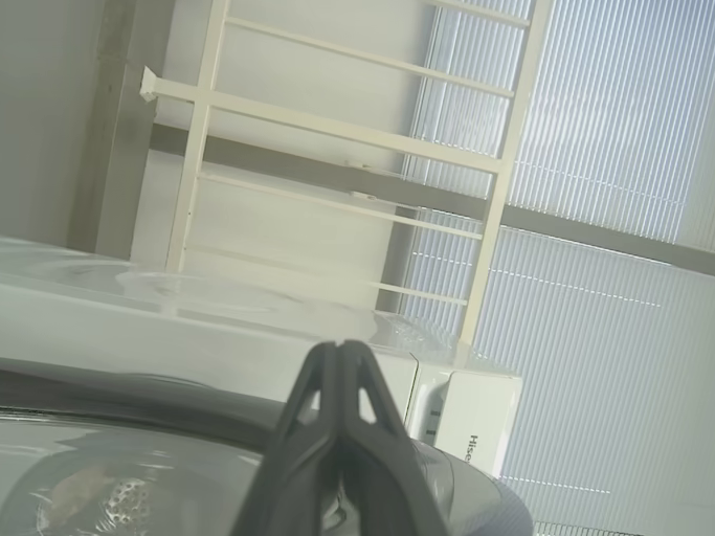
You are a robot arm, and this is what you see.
Operator: i need the depth for pixel <596, 194>
Roughly is fine.
Robot: 47 inches.
Operator: Judge whether pixel <690, 467> lies more than 69 inches away from the camera.
Robot: No.
Operator: Which is closer to where the photo was taken from, pixel <161, 114> or pixel <655, 430>?
Robot: Pixel <161, 114>.
Operator: How far is pixel <682, 148> from me, looking through this camera? Roughly is fine.
Robot: 47 inches.
Operator: Estimate depth: pixel <554, 424>. Roughly is fine.
Robot: 49 inches.
Operator: Compute the depth of pixel <294, 135> in camera coordinates. Roughly is fine.
Robot: 44 inches.
